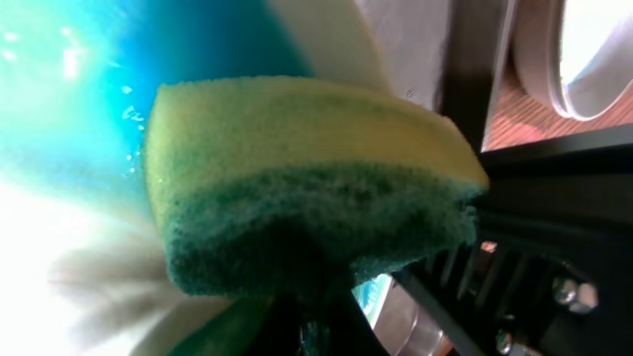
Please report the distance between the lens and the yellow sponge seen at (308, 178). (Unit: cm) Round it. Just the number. 6
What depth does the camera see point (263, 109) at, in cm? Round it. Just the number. 7
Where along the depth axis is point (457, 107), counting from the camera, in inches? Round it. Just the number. 5
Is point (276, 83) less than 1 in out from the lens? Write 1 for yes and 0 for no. 0
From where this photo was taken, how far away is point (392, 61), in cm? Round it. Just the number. 10
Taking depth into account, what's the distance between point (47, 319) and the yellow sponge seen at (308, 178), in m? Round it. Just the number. 0.06
